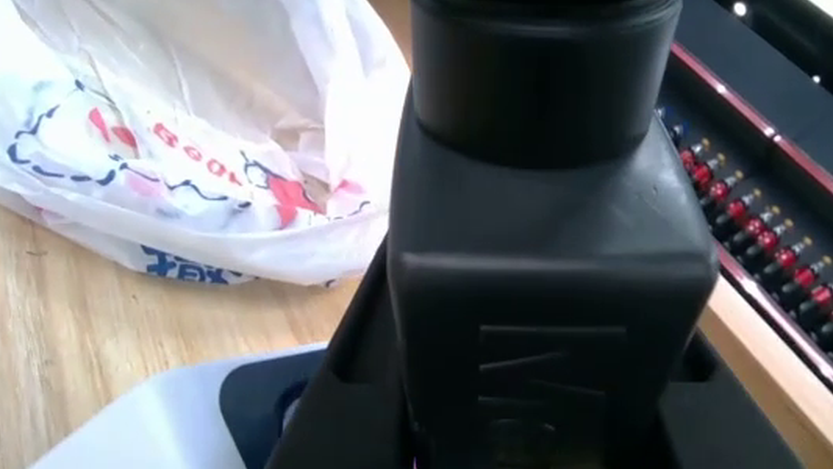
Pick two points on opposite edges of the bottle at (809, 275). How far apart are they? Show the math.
Physical span ≈ 22.4 cm
Opposite edges: (781, 304), (829, 256)
Span in the image = √((829 − 781)² + (304 − 256)²) = 68 px
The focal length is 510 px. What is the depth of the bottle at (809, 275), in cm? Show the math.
Depth = focal length × physical span / span in the image = 510 × 22.4 / 68 = 168.0 cm
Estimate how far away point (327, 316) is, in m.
0.28
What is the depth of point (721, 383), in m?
0.08
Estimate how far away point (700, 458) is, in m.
0.07
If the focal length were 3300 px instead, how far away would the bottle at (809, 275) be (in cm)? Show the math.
Depth = focal length × physical span / span in the image = 3300 × 22.4 / 68 = 1087.1 cm
